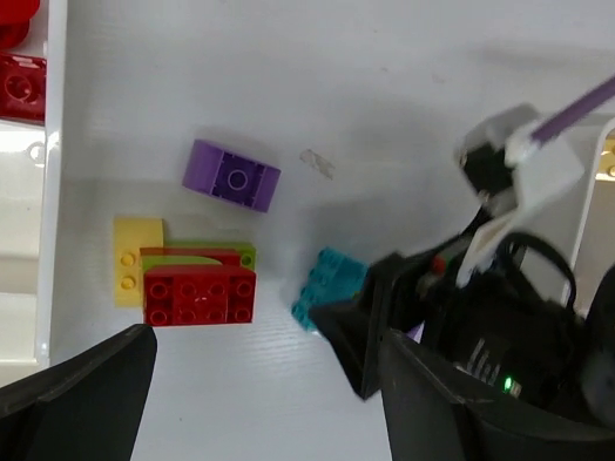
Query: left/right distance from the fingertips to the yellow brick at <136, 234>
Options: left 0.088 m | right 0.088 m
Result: left 0.088 m
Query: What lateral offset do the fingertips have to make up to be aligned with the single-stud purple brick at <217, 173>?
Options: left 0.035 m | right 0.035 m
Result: left 0.035 m
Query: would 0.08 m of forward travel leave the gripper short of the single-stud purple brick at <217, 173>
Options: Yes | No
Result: Yes
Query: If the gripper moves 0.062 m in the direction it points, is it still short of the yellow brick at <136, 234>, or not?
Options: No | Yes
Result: Yes
